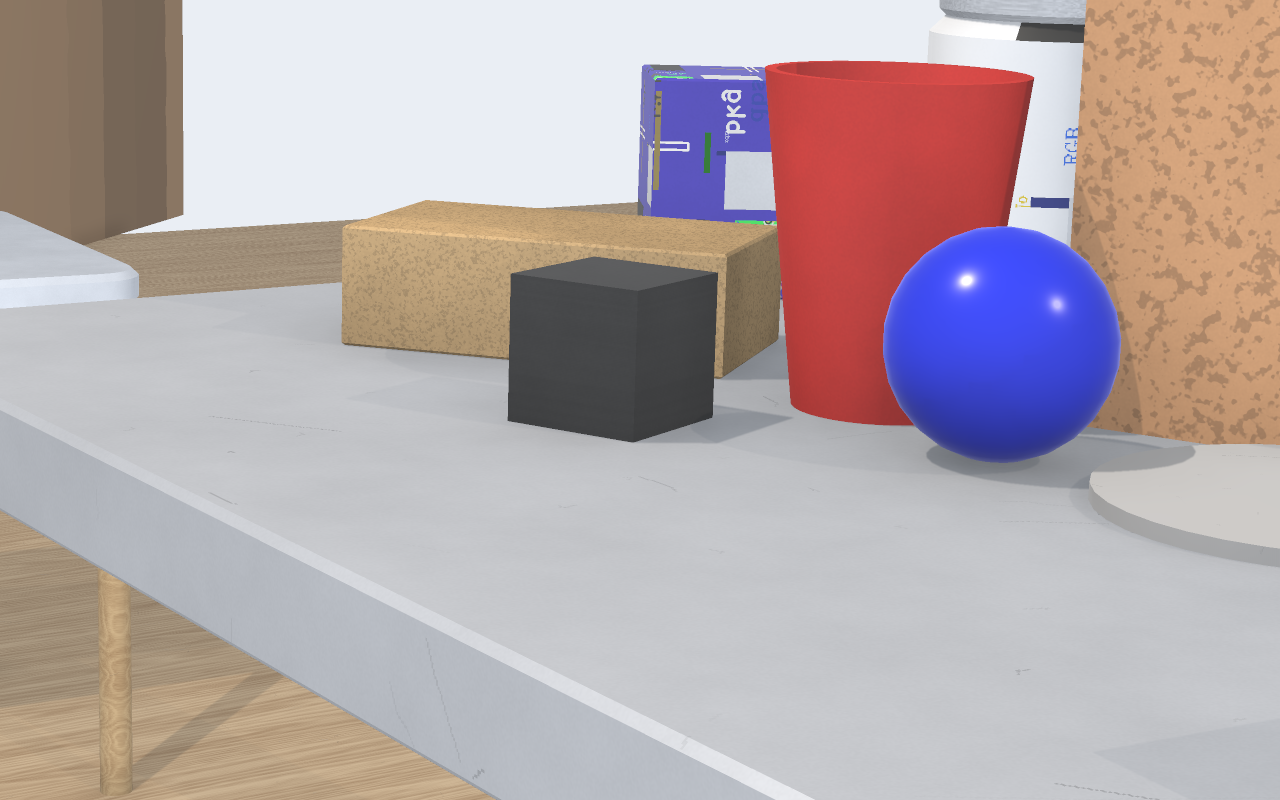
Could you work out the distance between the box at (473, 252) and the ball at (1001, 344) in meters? That's roughly 0.189 meters.
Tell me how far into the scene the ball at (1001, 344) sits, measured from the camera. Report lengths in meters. Looks like 0.604 meters.
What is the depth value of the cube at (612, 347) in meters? Close to 0.642 meters.
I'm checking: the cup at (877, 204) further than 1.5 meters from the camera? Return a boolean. false
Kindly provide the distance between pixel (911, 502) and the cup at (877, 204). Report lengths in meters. Roughly 0.094 meters in a straight line.
